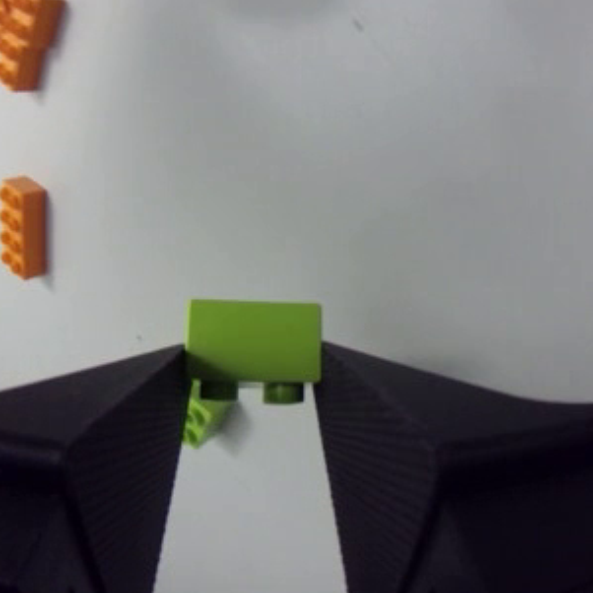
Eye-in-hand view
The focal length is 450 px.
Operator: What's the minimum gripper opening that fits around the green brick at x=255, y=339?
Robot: 1.9 cm
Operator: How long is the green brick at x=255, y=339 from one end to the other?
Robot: 3.2 cm
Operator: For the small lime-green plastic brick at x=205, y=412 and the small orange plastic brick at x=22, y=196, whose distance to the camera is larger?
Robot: The small orange plastic brick
